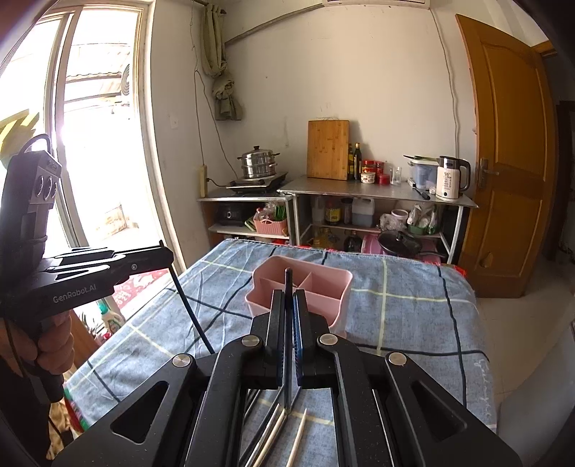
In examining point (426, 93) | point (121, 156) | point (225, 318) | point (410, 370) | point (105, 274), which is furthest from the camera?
point (121, 156)

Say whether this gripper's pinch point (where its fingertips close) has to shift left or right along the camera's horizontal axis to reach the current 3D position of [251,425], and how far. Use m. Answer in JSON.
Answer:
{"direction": "left", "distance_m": 0.050}

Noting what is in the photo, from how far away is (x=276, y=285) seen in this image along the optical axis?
34.1cm

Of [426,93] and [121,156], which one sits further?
[121,156]

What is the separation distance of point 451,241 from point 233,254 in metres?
1.26

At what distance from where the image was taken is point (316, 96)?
1345 mm

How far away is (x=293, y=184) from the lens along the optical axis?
4.586ft

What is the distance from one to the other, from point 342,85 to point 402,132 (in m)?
0.53

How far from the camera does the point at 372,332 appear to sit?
35.8cm

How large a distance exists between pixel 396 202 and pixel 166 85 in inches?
71.13

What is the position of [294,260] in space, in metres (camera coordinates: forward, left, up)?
(0.365, -0.013, -0.032)

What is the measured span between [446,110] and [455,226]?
81.4 centimetres

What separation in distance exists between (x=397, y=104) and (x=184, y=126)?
146.8cm

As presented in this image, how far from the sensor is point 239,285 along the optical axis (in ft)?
1.75

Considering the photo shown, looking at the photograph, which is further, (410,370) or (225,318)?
(225,318)

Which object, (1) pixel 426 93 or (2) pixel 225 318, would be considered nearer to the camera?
(2) pixel 225 318

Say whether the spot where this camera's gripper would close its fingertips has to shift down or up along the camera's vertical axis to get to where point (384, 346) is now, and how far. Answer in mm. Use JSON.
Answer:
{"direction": "down", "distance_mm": 146}

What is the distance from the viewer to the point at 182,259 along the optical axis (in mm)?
1477

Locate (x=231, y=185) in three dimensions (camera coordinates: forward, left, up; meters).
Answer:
(1.430, 0.367, 0.379)

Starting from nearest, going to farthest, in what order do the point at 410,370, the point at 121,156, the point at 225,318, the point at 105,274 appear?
the point at 410,370, the point at 105,274, the point at 225,318, the point at 121,156

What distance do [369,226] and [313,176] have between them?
536mm

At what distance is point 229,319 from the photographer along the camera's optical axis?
42.6cm

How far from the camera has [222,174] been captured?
1689 mm

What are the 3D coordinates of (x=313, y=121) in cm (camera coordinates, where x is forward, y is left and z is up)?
(142.4, -19.9, 86.7)

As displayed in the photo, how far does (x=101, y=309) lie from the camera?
35.19 inches

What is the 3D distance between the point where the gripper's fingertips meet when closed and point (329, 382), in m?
0.07

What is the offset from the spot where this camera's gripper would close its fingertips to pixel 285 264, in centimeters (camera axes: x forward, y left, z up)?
(24.5, 0.2, -0.2)
